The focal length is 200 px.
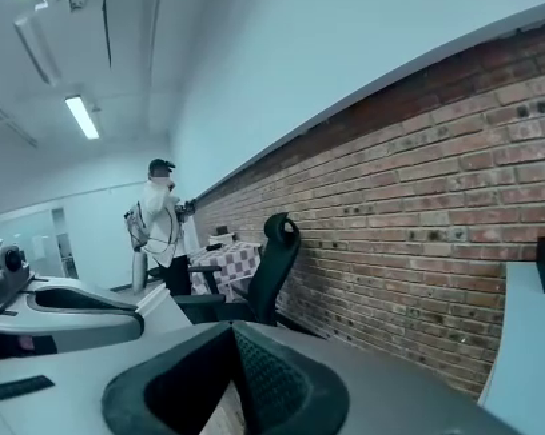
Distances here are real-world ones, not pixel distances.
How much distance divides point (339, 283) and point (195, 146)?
2261 millimetres

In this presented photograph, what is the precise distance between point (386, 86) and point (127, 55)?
2.684m

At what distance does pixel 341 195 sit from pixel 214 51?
1.649 metres

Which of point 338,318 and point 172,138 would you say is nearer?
point 338,318

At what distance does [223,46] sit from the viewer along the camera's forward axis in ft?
4.322

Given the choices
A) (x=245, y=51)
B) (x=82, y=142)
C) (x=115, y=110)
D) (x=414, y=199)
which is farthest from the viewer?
(x=82, y=142)

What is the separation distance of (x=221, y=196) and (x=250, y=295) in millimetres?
1456

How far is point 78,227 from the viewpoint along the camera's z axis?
2.767 metres

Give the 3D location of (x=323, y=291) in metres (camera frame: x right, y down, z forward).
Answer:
(0.336, 0.466, 1.247)

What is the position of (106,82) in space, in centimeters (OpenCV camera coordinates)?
(-212.9, -188.3, 183.2)

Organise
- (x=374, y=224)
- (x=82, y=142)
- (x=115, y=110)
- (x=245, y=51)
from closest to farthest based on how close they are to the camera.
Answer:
(x=374, y=224) → (x=245, y=51) → (x=115, y=110) → (x=82, y=142)

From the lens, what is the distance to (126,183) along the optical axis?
332.9cm

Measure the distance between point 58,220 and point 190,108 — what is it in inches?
154.61

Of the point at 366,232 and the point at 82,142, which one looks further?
the point at 82,142

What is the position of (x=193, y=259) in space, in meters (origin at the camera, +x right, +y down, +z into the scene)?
(-0.678, 0.367, 1.618)

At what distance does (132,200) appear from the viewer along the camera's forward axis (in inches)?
133.55

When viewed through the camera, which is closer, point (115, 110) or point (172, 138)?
point (115, 110)

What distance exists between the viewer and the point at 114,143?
318.4 cm

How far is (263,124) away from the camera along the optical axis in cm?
119.6

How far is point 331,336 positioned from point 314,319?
0.174 m

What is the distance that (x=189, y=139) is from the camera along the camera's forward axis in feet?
8.476

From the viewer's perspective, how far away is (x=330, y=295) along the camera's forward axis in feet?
3.969

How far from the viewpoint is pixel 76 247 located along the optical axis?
8.943 ft
